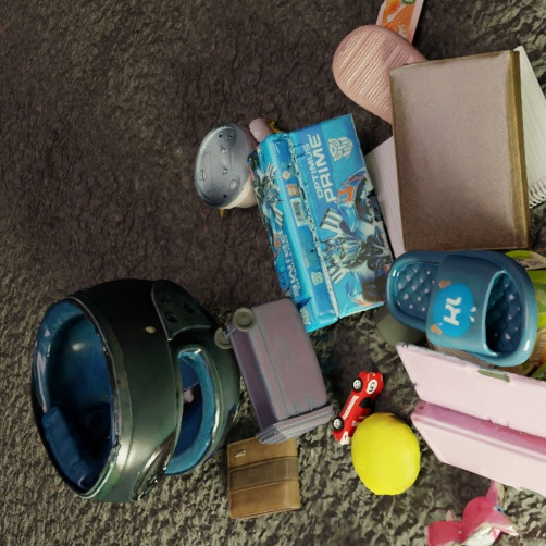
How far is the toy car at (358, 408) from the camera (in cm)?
117.8
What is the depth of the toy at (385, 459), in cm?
114.2
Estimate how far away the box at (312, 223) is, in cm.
122.5
